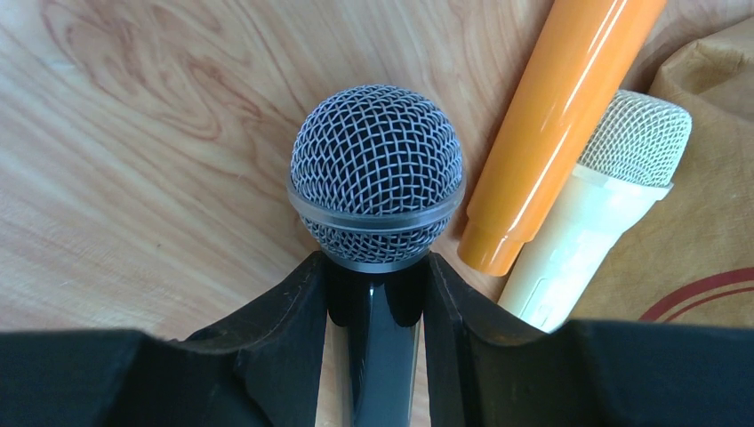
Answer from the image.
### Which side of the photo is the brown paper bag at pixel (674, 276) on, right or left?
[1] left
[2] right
2

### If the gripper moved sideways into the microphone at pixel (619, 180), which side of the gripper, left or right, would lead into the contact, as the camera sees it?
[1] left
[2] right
2

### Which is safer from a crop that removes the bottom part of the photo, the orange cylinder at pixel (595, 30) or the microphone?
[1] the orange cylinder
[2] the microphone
1

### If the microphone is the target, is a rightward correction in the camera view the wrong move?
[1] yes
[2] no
2

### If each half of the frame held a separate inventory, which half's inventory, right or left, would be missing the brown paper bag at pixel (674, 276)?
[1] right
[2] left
2

